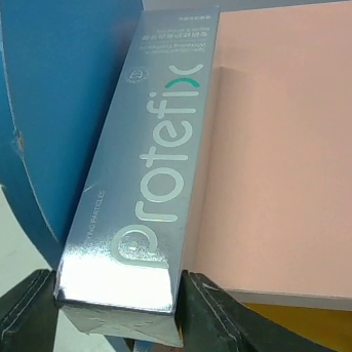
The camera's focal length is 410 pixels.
gripper to the silver-grey toothpaste box at 154,183: go left or go right?
Options: right | left
Answer: right
How far ahead, along the approach direction, is the silver-grey toothpaste box at 154,183 from the gripper fingers?
Options: 0.086 metres | 0.050 metres | 0.017 metres | 0.029 metres
Answer: 0.029 metres
